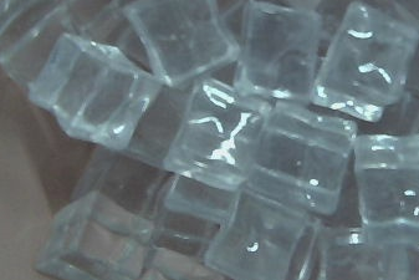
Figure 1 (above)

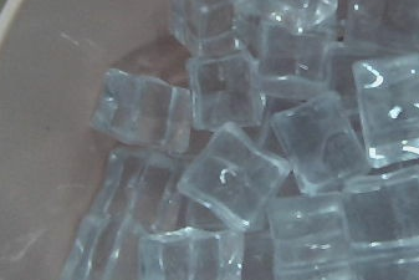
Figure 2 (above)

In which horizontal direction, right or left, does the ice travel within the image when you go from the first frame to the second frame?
left

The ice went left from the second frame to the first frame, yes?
no

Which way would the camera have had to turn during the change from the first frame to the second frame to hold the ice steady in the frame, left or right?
left

